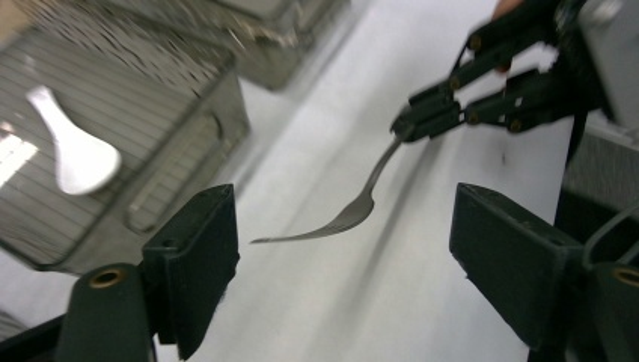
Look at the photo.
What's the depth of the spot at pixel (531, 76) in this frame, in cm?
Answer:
17.8cm
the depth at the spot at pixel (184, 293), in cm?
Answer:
6.8cm
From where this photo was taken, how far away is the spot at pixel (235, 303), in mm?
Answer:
210mm
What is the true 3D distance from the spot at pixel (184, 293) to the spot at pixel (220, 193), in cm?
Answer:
3.3cm
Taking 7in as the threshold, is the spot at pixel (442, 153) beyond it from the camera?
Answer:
yes
